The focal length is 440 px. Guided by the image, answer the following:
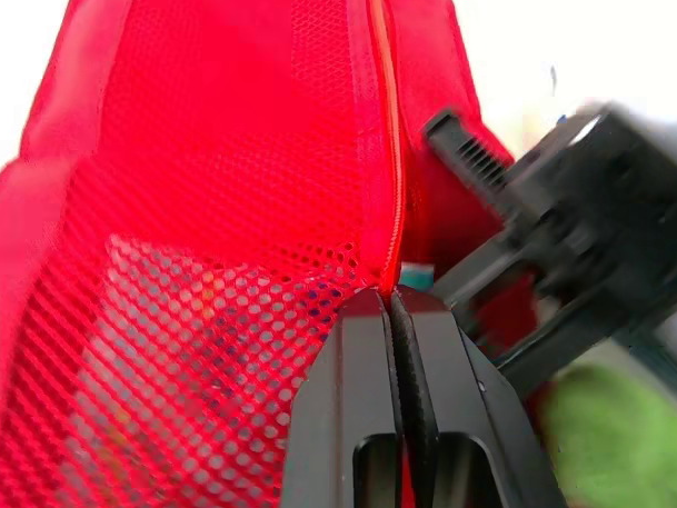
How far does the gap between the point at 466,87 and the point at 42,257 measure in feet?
0.477

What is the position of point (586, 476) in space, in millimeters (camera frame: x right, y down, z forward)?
(62, 56, 106)

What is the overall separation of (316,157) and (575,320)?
84mm

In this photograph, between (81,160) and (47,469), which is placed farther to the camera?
(81,160)

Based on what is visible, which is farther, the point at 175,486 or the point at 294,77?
the point at 294,77

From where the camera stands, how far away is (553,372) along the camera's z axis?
0.101 meters

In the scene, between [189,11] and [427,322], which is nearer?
[427,322]

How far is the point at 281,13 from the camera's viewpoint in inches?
7.05

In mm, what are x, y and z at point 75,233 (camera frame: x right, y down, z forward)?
(-74, -6, 123)

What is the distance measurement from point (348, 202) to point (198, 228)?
4.3cm

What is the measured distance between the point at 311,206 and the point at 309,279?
2.3cm

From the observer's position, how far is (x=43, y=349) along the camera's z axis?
0.348 feet

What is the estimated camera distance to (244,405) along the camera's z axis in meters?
0.097

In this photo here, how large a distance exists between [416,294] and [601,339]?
0.156ft

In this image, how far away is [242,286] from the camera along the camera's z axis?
113mm

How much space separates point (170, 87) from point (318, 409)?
13.9cm

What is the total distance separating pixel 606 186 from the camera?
93 mm

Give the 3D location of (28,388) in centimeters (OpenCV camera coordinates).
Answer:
(-7.2, 3.1, 10.1)

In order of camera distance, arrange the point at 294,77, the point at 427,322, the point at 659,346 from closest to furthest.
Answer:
1. the point at 427,322
2. the point at 659,346
3. the point at 294,77

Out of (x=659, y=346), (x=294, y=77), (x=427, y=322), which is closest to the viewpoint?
(x=427, y=322)

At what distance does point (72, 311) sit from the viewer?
4.37 inches

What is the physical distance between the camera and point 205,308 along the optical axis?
0.111 meters

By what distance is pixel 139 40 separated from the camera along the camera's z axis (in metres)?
0.168
